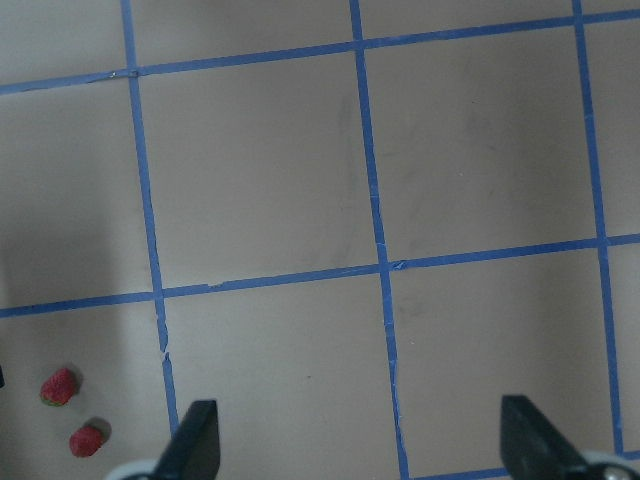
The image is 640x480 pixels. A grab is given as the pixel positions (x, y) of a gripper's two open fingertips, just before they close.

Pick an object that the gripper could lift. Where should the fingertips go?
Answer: [[74, 420], [106, 454]]

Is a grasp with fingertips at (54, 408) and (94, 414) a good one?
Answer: No

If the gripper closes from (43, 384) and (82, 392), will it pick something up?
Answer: Yes

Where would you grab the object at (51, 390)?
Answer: [[49, 364], [77, 408]]

